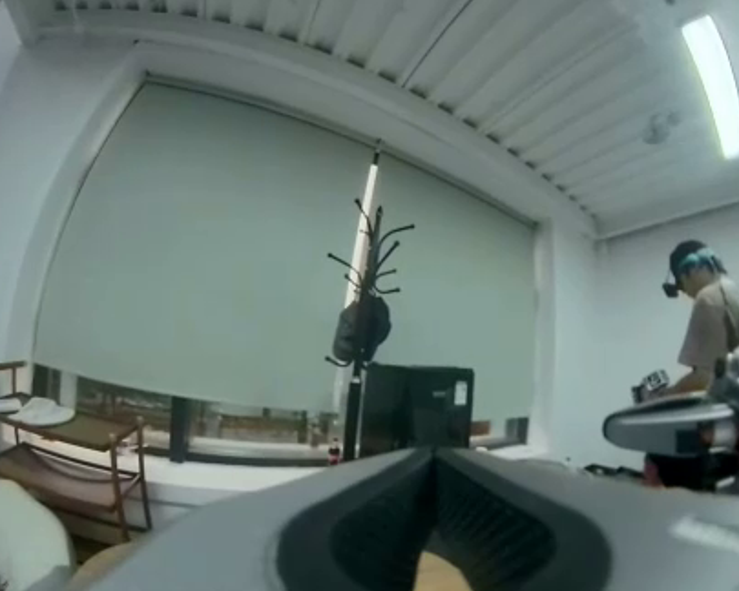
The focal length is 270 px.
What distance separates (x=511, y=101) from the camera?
1.592 metres

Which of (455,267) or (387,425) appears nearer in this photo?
(387,425)

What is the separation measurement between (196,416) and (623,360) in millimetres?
3782

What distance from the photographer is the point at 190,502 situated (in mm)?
991

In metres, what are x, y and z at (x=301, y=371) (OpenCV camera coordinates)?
(-0.385, 0.418, 1.513)

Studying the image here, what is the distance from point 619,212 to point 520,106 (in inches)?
76.54

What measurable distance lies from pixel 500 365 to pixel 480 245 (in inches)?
40.60

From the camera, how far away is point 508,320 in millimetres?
2152

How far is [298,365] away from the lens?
1.512 meters

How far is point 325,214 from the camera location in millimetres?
1710

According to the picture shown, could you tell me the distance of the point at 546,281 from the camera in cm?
229.4

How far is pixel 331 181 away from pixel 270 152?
0.422m

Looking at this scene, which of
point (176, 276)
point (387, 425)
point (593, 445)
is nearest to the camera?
point (387, 425)

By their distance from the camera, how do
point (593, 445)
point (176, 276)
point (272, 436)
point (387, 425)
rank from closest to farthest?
point (387, 425), point (176, 276), point (272, 436), point (593, 445)

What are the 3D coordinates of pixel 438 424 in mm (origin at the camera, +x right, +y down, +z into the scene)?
(286, 555, 1077)

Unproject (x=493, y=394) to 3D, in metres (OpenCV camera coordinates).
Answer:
(0.983, 0.805, 1.971)

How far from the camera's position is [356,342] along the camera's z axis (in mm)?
1108

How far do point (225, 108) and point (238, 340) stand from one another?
1461 millimetres

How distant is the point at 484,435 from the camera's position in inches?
79.99

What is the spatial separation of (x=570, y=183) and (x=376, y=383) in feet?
8.704

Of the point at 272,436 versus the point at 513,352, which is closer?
the point at 272,436

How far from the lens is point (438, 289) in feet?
6.305

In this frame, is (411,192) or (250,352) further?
(411,192)
